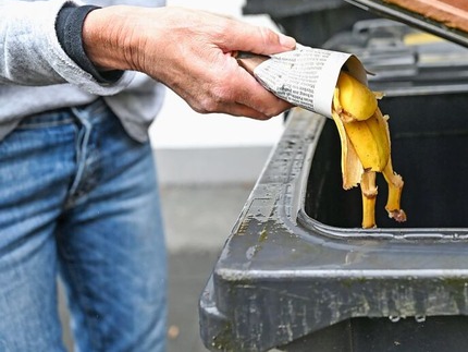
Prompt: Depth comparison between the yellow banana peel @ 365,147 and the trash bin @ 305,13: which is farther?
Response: Farther: the trash bin

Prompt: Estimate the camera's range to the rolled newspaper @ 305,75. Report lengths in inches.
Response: 37.3 inches.

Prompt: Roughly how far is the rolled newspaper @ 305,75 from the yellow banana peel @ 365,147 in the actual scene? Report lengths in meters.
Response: I get 0.087 meters.

